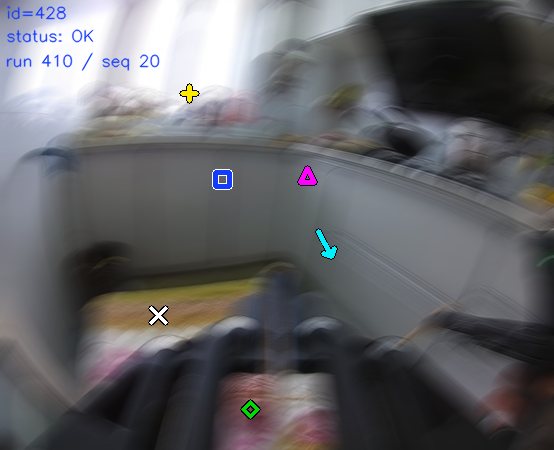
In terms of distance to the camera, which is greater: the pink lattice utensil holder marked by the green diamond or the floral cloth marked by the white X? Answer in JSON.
{"result": "floral cloth"}
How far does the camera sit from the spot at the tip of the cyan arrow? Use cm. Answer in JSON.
{"result_cm": 110.3}
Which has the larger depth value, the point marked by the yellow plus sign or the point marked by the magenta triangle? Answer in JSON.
{"result": "point marked by the yellow plus sign"}
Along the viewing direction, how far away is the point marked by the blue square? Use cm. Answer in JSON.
{"result_cm": 115.9}
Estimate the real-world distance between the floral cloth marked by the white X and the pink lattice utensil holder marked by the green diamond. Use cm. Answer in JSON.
{"result_cm": 37.8}
